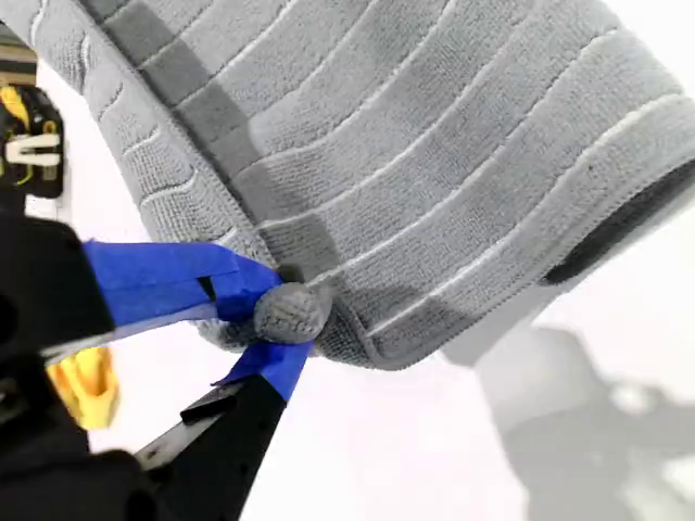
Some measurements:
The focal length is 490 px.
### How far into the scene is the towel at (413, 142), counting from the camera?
The depth of the towel at (413, 142) is 164 mm.

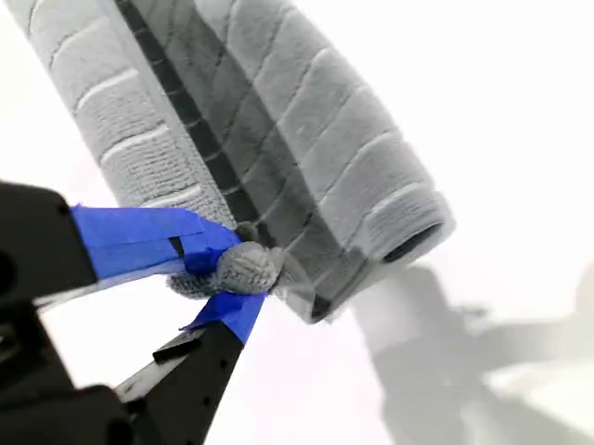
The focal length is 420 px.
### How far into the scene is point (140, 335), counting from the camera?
The depth of point (140, 335) is 320 mm.

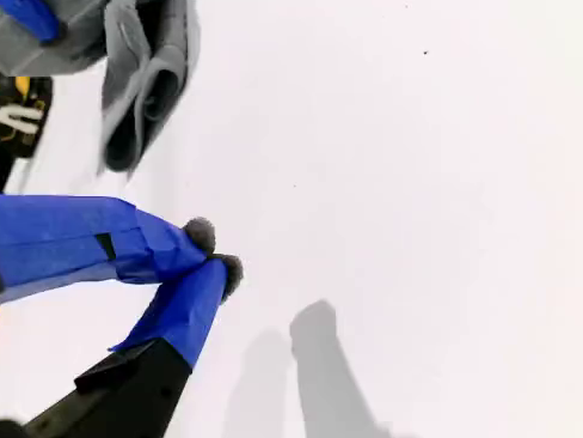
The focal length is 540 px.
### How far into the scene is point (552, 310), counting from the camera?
The depth of point (552, 310) is 103 mm.

